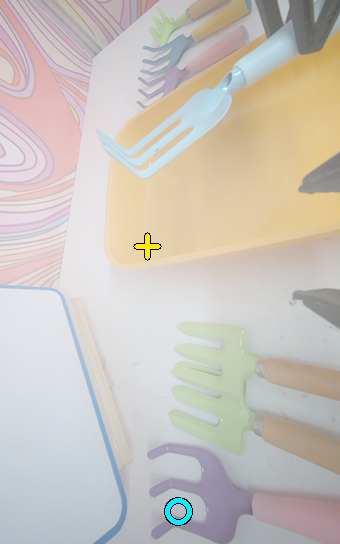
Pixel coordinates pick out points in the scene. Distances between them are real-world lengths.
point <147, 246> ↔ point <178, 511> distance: 30.5 cm
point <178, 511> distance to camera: 29.2 cm
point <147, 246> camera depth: 37.5 cm
